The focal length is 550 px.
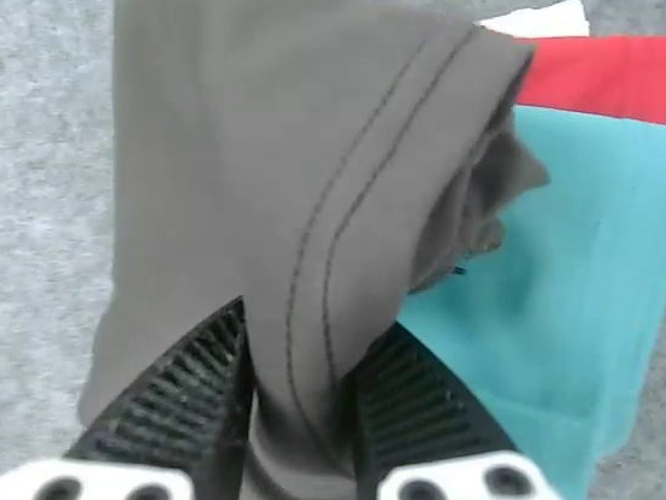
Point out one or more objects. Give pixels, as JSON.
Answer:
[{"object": "teal shirt", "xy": [567, 310]}, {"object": "dark grey shirt", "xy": [278, 129]}]

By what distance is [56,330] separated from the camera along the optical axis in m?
0.245

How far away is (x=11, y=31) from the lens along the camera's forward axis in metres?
0.217

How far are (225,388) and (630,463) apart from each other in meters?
0.236

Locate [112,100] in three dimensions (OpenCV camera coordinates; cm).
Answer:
(-8.9, -6.0, 21.9)

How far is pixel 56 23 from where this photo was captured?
0.216m

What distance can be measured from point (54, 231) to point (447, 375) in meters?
0.197

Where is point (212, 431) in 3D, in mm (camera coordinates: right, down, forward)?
(-19, 29, 88)

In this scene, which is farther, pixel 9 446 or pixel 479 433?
pixel 9 446

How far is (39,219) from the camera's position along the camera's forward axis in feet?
0.769

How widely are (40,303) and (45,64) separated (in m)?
0.102

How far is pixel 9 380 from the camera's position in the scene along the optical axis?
250 millimetres

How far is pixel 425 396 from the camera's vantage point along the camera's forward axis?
0.311 ft

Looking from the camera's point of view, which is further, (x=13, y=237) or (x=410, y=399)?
(x=13, y=237)

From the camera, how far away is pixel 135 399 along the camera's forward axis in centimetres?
9.2

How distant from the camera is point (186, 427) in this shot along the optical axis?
0.290 feet

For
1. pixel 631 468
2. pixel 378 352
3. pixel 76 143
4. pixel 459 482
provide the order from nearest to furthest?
pixel 459 482 → pixel 378 352 → pixel 76 143 → pixel 631 468
